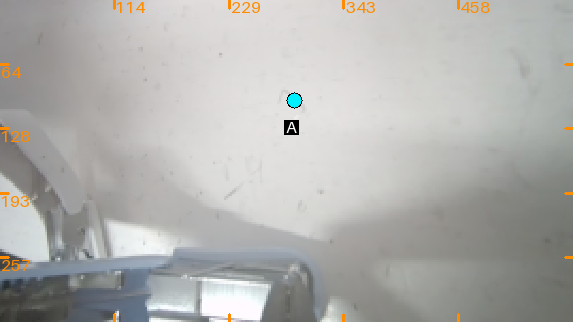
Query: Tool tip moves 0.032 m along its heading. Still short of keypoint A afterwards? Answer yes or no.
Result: Yes
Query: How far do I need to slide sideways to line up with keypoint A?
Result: 0.004 m to the right
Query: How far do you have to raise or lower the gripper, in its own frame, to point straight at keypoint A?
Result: 0.040 m up
